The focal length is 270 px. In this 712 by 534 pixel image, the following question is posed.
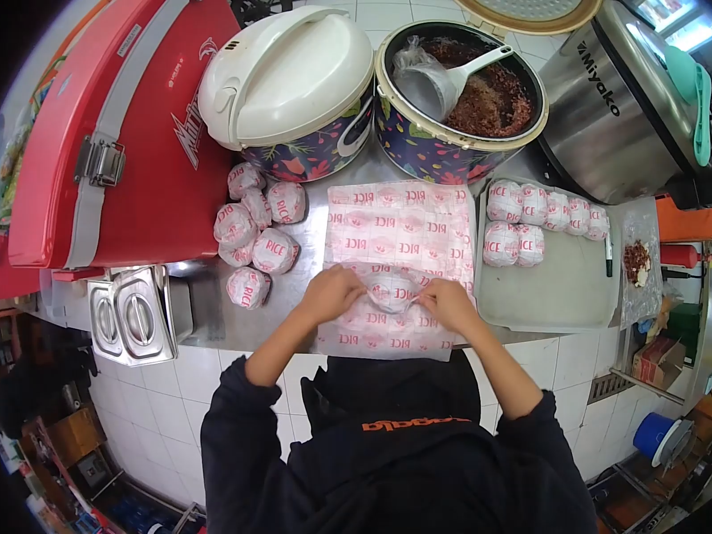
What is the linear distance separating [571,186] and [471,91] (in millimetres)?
297

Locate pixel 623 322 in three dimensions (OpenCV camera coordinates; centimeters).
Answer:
(66.8, 13.1, 42.8)

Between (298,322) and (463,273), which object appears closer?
(298,322)

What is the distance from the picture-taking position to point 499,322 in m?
0.465

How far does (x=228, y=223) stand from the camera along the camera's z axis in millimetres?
423

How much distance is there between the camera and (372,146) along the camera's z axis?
51.1 centimetres

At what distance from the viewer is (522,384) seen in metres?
0.316

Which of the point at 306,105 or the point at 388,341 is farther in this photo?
the point at 388,341

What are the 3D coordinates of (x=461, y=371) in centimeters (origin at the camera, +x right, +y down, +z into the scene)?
(20.4, 20.4, 47.8)

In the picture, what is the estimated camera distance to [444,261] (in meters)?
0.469

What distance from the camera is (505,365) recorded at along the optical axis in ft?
1.085

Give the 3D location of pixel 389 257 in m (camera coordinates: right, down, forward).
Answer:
(0.059, -0.017, 0.474)

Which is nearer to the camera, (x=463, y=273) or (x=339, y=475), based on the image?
(x=339, y=475)

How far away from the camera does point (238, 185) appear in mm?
456

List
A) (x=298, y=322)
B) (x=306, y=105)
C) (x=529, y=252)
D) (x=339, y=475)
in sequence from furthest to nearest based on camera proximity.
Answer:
(x=529, y=252), (x=298, y=322), (x=306, y=105), (x=339, y=475)

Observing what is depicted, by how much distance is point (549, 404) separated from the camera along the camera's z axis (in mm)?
294

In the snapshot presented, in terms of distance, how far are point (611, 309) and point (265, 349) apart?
0.734 meters

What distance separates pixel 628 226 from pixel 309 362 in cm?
88.7

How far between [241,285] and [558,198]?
619 millimetres

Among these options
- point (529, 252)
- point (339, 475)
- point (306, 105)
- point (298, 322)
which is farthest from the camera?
point (529, 252)

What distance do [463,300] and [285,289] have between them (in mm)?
312

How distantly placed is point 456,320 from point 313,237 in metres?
0.288

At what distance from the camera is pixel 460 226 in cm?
46.5
